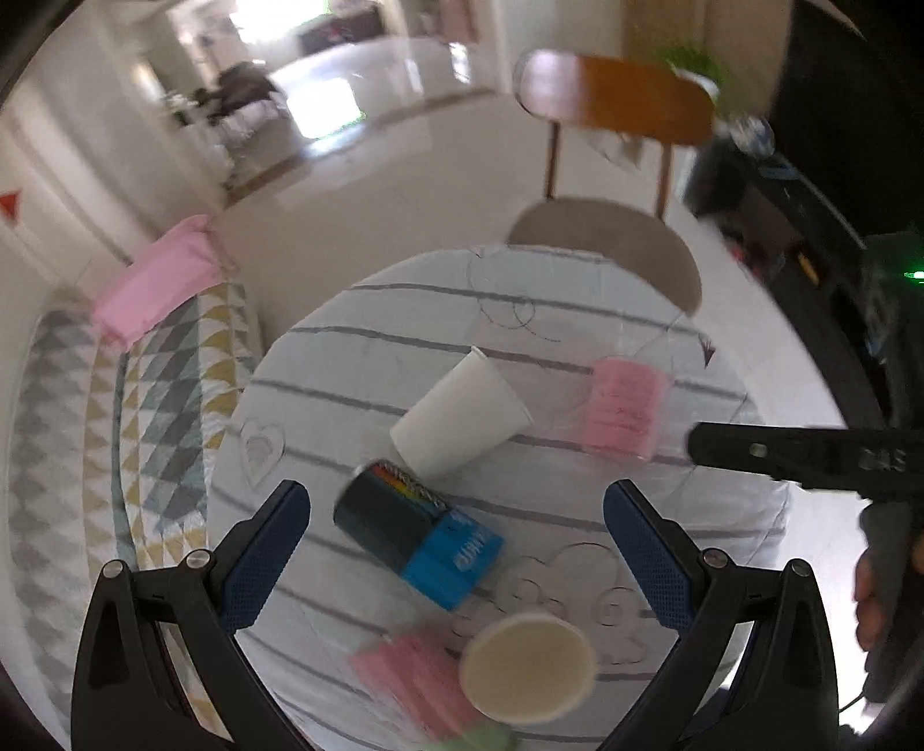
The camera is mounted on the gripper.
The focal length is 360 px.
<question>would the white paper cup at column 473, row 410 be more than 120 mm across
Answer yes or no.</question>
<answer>No.</answer>
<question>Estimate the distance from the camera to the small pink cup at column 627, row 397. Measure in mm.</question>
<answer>The small pink cup at column 627, row 397 sits about 223 mm away.</answer>
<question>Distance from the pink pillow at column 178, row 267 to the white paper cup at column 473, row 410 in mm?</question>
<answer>1193 mm or so.</answer>
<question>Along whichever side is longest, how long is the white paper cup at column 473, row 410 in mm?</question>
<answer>It measures roughly 88 mm.</answer>
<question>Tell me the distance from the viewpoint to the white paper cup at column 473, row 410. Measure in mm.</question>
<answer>I'd say 231 mm.</answer>
